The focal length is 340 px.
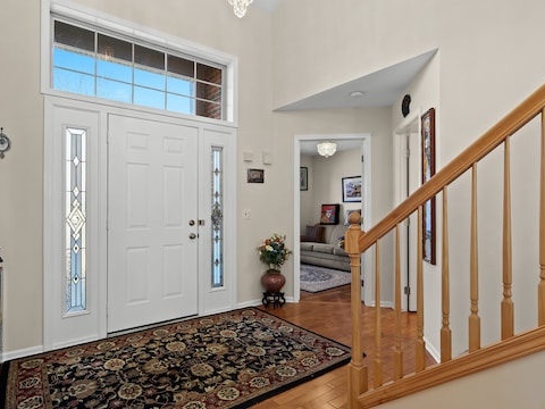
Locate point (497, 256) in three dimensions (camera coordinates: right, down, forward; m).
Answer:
(1.39, 0.32, 2.16)

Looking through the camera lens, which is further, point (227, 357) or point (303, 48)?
point (303, 48)

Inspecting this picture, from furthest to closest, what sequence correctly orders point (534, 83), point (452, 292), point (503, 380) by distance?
1. point (452, 292)
2. point (534, 83)
3. point (503, 380)

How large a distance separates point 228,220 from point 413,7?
104 inches

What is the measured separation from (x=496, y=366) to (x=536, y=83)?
5.31 ft

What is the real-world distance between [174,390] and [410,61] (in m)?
3.02

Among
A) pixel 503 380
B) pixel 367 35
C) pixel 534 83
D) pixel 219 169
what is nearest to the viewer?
pixel 503 380

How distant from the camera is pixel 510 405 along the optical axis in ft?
4.07

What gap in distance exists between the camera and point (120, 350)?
273 centimetres

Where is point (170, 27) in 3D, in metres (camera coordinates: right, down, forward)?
(-1.05, -1.81, 3.45)

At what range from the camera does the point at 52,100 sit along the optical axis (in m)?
2.74

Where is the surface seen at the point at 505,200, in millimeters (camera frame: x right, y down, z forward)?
(873, -15, 1312)

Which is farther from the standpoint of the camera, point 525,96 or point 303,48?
point 303,48

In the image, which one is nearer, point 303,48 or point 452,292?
point 452,292

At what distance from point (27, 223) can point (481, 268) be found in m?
3.34

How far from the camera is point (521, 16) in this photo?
2.07m

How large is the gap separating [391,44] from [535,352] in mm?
2546

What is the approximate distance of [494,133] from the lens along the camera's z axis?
137 cm

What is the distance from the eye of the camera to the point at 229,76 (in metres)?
3.96

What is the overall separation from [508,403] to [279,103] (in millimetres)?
3562

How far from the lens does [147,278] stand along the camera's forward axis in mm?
3287

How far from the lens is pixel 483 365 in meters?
1.34

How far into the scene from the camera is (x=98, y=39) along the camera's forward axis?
313 cm
